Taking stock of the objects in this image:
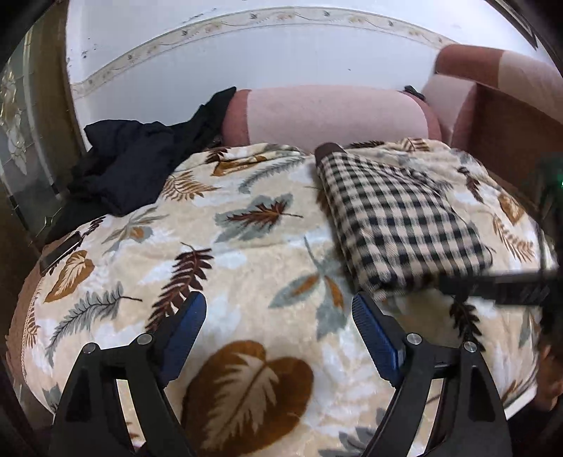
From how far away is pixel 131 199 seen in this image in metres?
0.42

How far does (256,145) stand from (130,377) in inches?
25.19

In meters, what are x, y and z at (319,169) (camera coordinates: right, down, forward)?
(0.082, -0.138, 0.434)

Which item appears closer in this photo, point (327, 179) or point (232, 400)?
point (232, 400)

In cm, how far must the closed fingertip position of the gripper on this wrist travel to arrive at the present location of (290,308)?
11.5

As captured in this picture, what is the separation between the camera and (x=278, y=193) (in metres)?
0.44

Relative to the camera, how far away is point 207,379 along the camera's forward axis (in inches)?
6.65

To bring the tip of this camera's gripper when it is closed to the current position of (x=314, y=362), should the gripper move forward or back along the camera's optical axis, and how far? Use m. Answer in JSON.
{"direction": "forward", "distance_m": 0.050}

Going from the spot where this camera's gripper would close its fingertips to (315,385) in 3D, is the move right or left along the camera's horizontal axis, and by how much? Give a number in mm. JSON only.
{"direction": "right", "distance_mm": 32}

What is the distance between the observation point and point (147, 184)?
443 millimetres

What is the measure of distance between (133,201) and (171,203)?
109mm

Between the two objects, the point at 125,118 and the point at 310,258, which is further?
the point at 125,118

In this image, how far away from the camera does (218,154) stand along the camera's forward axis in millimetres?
554

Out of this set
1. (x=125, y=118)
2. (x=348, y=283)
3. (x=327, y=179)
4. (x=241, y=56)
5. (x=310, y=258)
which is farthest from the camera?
(x=125, y=118)

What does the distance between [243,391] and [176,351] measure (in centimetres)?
13.2

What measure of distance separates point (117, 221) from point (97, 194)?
0.11 m

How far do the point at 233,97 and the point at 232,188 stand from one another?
1.342 feet

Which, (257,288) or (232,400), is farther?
(257,288)

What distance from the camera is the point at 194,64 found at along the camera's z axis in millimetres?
652

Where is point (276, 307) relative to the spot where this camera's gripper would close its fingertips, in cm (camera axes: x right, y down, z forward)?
(-0.5, 4.7, 10.6)

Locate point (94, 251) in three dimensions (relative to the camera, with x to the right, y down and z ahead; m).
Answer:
(-0.388, 0.035, 0.327)

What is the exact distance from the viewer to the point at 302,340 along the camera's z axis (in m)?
0.20

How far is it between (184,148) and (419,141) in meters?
0.75

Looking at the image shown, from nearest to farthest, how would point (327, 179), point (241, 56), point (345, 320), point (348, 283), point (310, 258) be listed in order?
point (345, 320) < point (348, 283) < point (310, 258) < point (327, 179) < point (241, 56)

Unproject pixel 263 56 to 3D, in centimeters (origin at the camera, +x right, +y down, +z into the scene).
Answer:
(-7.0, -73.4, 65.8)

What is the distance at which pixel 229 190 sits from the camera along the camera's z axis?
465 millimetres

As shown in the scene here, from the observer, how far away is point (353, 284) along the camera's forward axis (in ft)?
0.83
